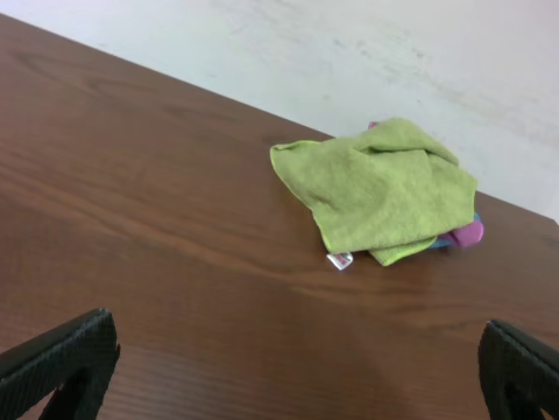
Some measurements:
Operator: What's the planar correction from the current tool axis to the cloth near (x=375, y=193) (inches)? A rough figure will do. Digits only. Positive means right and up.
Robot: (3, -3)
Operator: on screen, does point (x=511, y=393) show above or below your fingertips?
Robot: below
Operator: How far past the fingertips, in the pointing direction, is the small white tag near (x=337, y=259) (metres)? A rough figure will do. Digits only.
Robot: 0.26
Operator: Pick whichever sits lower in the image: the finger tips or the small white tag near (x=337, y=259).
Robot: the finger tips
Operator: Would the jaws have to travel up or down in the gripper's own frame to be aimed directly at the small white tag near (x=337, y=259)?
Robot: down
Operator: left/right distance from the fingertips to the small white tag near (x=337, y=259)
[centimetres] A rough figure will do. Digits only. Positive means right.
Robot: 4
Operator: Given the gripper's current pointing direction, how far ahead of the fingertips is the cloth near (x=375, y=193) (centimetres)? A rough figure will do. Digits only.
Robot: 29
